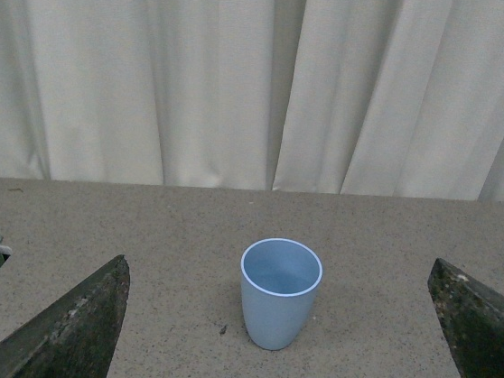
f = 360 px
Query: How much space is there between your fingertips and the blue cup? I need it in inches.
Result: approximately 12.0 in
